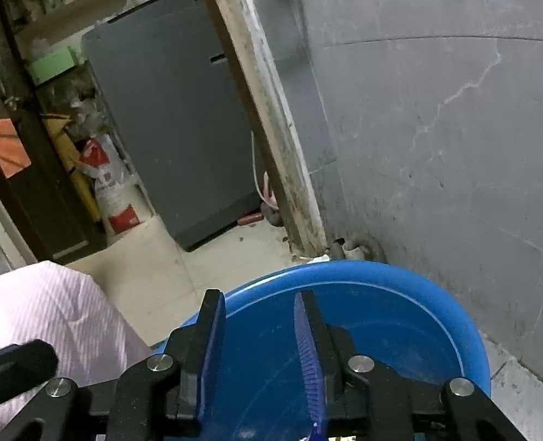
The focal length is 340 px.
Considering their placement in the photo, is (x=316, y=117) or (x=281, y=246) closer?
(x=316, y=117)

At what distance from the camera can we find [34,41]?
1.311 meters

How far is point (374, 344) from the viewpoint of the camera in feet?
0.980

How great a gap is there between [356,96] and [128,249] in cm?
116.3

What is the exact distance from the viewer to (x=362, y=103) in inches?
24.88

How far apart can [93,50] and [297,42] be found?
608 millimetres

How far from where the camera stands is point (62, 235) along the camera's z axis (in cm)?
137.0

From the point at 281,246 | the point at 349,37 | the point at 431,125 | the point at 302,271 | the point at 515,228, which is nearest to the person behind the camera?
the point at 302,271

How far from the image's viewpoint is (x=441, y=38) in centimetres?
37.9

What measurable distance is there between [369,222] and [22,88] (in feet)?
4.903

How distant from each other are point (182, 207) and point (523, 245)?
1.007 m

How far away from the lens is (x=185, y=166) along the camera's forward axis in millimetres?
1075

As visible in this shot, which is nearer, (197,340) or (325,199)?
(197,340)

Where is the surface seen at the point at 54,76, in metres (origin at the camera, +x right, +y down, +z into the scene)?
(-1.105, -0.740, 1.345)

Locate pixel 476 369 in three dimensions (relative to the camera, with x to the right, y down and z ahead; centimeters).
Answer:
(12.2, 8.8, 15.8)

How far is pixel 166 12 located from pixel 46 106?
96.8 cm

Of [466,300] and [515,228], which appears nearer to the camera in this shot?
[515,228]

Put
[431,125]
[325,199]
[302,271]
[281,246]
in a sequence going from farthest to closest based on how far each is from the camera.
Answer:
[281,246]
[325,199]
[431,125]
[302,271]

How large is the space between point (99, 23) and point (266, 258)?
162.2 cm

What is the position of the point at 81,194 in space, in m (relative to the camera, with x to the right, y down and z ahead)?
(-0.899, -0.121, 1.411)

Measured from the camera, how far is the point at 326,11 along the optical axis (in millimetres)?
562

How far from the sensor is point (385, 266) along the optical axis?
276 millimetres

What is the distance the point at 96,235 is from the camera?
4.756 ft
